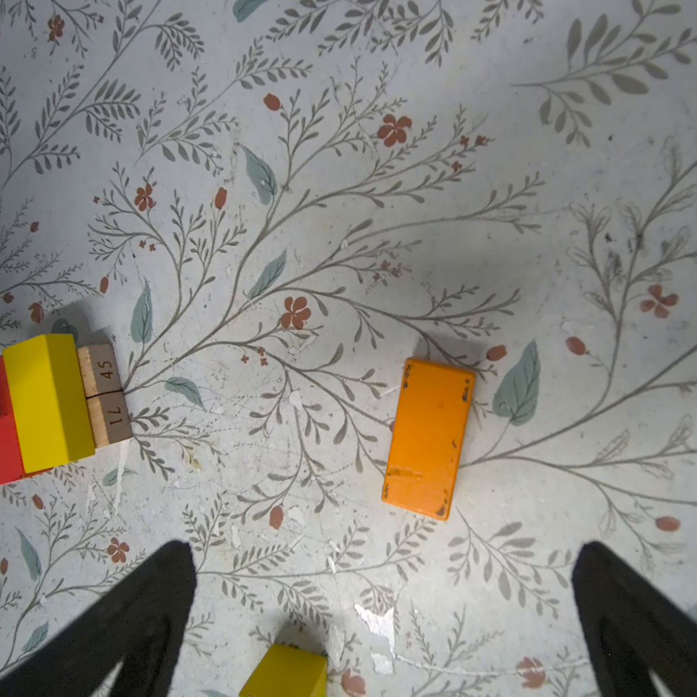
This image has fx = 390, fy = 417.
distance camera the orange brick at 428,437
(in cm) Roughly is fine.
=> ~16 centimeters
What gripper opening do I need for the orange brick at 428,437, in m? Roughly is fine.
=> ~0.03 meters
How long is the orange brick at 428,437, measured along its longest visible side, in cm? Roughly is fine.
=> ~6 centimeters
